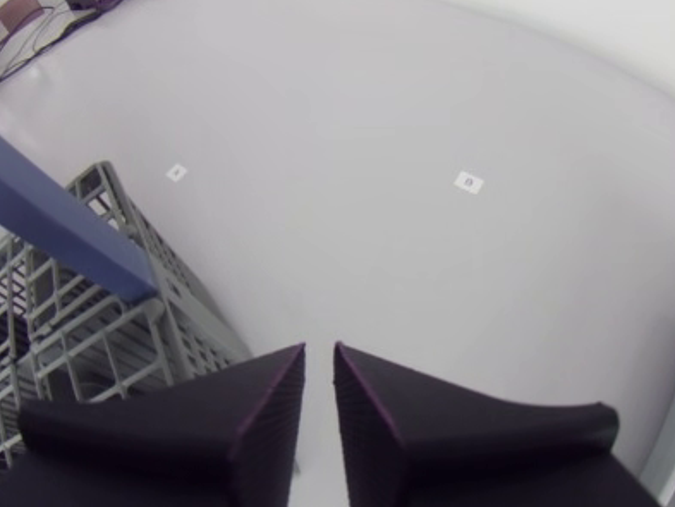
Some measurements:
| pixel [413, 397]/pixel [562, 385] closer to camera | pixel [413, 397] |
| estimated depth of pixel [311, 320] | 230 mm |
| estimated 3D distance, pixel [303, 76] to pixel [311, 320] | 244 mm |
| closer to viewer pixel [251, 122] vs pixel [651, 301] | pixel [651, 301] |
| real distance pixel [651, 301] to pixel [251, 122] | 348 mm |
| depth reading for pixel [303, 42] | 387 mm |
